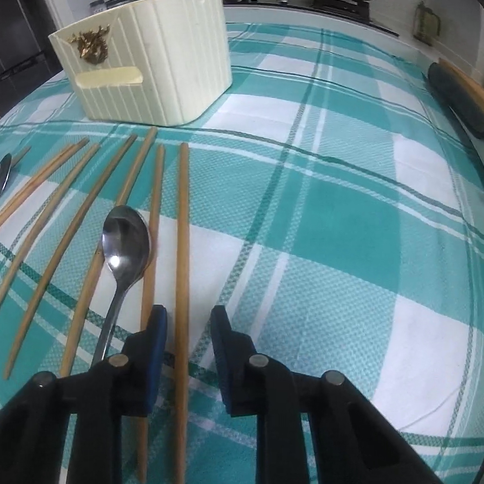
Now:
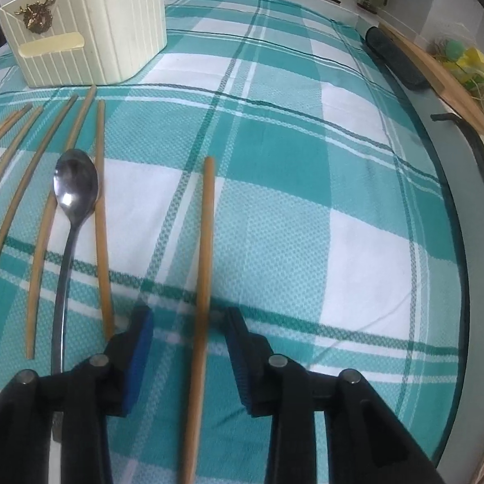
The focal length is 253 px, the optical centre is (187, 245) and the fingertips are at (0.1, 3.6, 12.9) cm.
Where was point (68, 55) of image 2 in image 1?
[126, 90]
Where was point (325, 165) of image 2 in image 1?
[397, 240]
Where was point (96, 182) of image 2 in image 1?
[147, 246]
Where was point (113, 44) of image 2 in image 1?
[174, 81]
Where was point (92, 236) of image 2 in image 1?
[138, 306]
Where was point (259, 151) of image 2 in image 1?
[329, 221]
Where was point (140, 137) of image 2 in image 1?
[200, 194]
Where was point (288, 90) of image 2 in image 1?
[360, 144]
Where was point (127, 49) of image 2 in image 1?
[189, 88]
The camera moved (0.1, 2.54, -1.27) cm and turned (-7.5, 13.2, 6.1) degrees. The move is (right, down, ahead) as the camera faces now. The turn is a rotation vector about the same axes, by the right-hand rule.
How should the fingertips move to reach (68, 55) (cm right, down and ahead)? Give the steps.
In image 1: (126, 90)
Lens distortion: too large to triangulate
Depth ~ 17.1 cm
Right of the camera ~ -11.5 cm
Down from the camera ~ -18.4 cm
Offset = (right, down, depth) - fingertips = (-11.5, -18.4, 17.1) - (0.1, 3.6, 12.9) = (-11.6, -22.0, 4.2) cm
Between the fingers? no
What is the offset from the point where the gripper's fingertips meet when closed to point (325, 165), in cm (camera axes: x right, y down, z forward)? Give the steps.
In image 1: (397, 240)
Lens distortion: too large to triangulate
Depth ~ 16.1 cm
Right of the camera ~ 10.3 cm
Down from the camera ~ -6.0 cm
Offset = (right, down, depth) - fingertips = (10.3, -6.0, 16.1) - (0.1, 3.6, 12.9) = (10.2, -9.6, 3.2) cm
Between the fingers? no
